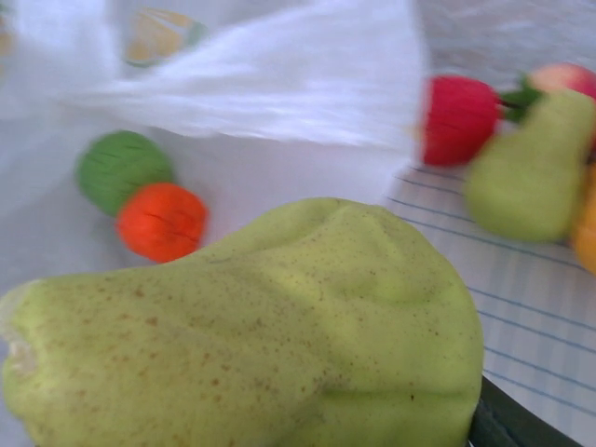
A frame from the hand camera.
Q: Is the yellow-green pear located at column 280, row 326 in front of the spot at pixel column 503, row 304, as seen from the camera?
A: Yes
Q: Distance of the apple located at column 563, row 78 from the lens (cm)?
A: 22.5 cm, roughly.
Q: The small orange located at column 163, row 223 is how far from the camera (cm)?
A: Somewhere near 25.6 cm.
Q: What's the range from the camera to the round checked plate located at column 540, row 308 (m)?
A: 0.211 m or so.
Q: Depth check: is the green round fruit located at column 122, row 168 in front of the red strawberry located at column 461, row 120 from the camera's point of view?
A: No
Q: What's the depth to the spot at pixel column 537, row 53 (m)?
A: It's 0.315 m away.
